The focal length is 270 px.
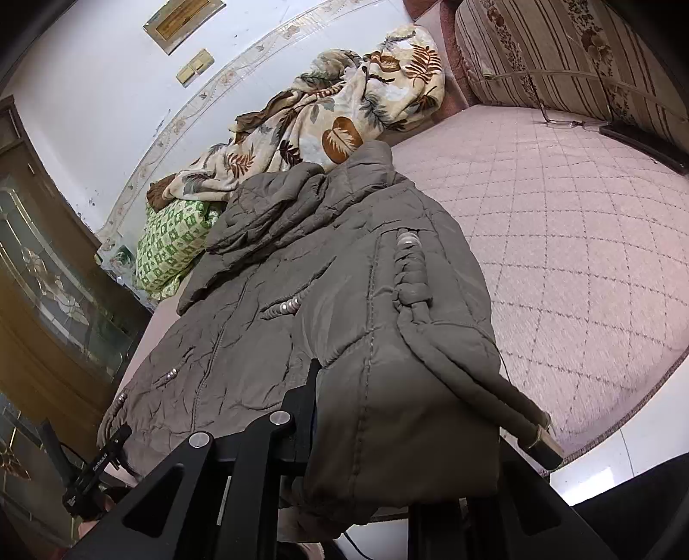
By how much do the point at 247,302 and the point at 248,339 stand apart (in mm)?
81

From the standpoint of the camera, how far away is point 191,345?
0.327 m

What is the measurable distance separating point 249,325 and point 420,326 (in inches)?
8.52

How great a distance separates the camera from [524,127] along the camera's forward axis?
0.290m

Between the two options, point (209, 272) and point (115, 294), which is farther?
point (115, 294)

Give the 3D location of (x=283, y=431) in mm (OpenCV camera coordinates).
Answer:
(-17, 40, 71)

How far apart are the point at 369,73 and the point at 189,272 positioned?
902 mm

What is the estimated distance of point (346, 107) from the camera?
0.559 m

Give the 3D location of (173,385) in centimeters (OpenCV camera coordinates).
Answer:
(-21.6, 11.4, 28.0)

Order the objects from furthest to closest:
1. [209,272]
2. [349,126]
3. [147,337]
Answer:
[147,337], [349,126], [209,272]

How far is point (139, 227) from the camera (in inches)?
42.13

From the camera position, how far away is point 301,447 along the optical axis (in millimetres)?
67

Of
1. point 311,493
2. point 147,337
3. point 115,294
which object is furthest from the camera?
point 115,294

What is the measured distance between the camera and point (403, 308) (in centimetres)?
9.4

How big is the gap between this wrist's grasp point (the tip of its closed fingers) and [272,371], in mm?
78

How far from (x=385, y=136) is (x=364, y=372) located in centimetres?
66.8

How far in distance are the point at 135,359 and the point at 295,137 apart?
2.880 feet

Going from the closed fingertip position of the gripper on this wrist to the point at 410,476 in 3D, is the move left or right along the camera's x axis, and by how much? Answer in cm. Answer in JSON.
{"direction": "right", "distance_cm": 1.7}

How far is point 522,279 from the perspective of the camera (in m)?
0.149

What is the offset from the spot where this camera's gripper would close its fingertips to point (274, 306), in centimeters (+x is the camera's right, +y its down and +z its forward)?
(-6.6, -2.8, 12.7)

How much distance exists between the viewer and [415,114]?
0.524 meters

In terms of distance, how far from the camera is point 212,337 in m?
0.299

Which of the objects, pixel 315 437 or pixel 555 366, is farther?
pixel 555 366

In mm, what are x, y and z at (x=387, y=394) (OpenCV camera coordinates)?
(13, 28, 71)

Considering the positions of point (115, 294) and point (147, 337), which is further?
point (115, 294)

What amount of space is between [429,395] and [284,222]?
373mm

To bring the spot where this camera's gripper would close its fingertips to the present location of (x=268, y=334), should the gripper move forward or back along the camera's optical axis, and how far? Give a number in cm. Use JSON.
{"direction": "forward", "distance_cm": 9.6}
